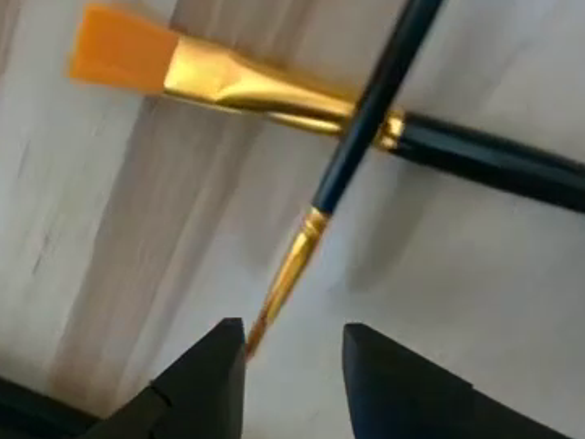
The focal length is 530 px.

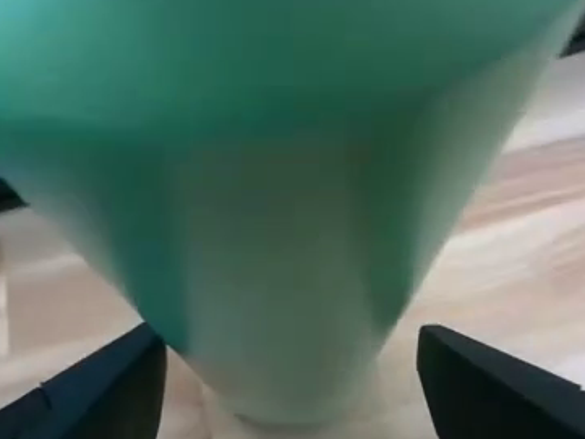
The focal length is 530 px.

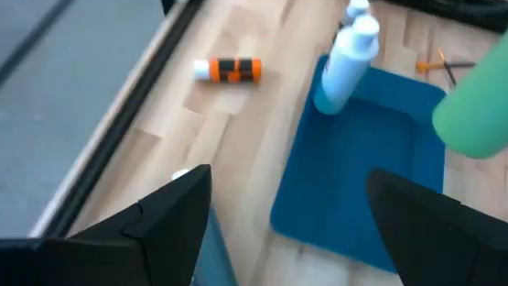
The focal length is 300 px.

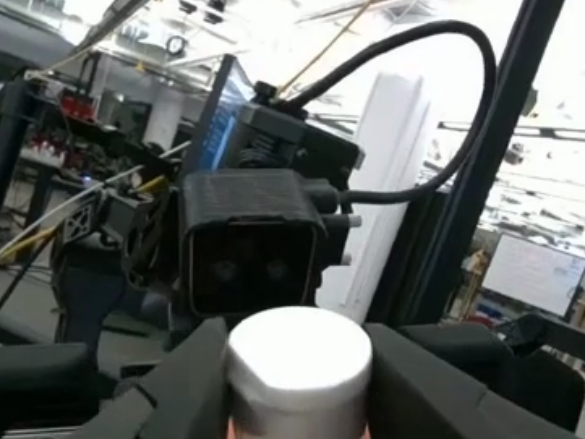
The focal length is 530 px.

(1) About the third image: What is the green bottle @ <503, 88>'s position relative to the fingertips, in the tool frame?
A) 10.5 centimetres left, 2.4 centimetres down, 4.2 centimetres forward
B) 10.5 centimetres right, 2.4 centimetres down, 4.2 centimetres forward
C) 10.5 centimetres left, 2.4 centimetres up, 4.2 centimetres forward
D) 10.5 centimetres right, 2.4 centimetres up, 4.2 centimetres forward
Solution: D
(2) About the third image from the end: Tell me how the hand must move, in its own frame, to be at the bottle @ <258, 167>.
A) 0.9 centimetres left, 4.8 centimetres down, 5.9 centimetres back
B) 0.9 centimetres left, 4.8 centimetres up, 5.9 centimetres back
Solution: B
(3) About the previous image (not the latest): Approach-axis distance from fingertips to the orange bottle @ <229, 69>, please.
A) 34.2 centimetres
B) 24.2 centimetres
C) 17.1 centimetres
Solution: A
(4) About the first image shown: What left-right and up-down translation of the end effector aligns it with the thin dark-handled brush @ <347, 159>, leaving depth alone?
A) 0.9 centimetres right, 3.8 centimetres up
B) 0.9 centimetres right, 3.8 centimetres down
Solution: A
